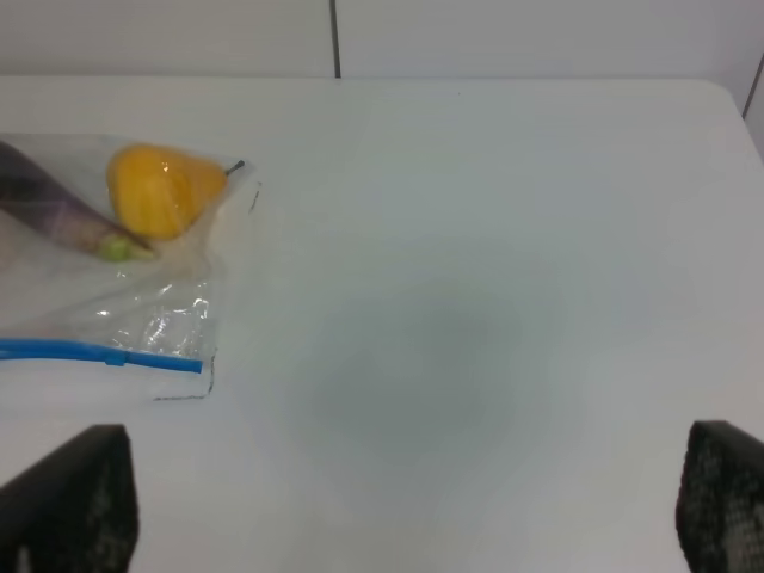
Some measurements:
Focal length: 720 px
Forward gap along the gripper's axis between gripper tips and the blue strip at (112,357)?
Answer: Approximately 30 centimeters.
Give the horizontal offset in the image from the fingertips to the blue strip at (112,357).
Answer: Left: 17 centimeters.
